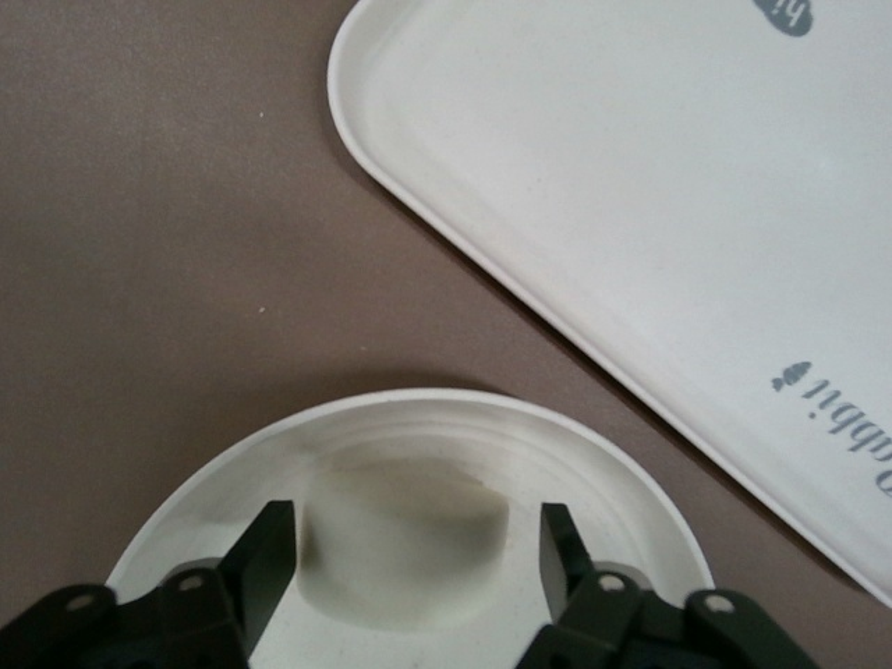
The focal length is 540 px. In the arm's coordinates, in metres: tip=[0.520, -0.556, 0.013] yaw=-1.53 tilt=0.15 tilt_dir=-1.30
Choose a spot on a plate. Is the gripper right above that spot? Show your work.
Plate: at (531, 453)
Where the gripper would land: (416, 544)
Offset right in the image ≈ 0.038 m
Offset up in the image ≈ 0.024 m
Image right, in the arm's axes = (cos(yaw), sin(yaw)) = (cos(-1.53), sin(-1.53)) = (0.041, -0.999)
Image up, in the arm's axes = (-sin(yaw), cos(yaw)) = (0.999, 0.041)
Move = offset right × image right + offset up × image up = 0.038 × (0.041, -0.999) + 0.024 × (0.999, 0.041) = (0.026, -0.037) m
Goal = tip + move = (0.520, -0.556) + (0.026, -0.037) = (0.546, -0.593) m
Distance to move = √(0.026² + (-0.037)²) = 0.045 m
Lined up (within 0.02 m)? 0.045 ≥ 0.02, so no
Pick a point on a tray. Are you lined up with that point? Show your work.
Tray: at (666, 170)
Where the gripper would land: (416, 544)
Offset right in the image ≈ 0.089 m
Offset up in the image ≈ 0.116 m
Image right, in the arm's axes = (cos(yaw), sin(yaw)) = (cos(-1.53), sin(-1.53)) = (0.041, -0.999)
Image up, in the arm's axes = (-sin(yaw), cos(yaw)) = (0.999, 0.041)
Move = offset right × image right + offset up × image up = 0.089 × (0.041, -0.999) + 0.116 × (0.999, 0.041) = (0.120, -0.084) m
Goal = tip + move = (0.520, -0.556) + (0.120, -0.084) = (0.640, -0.640) m
Distance to move = √(0.120² + (-0.084)²) = 0.146 m
Lined up (within 0.02 m)? 0.146 ≥ 0.02, so no
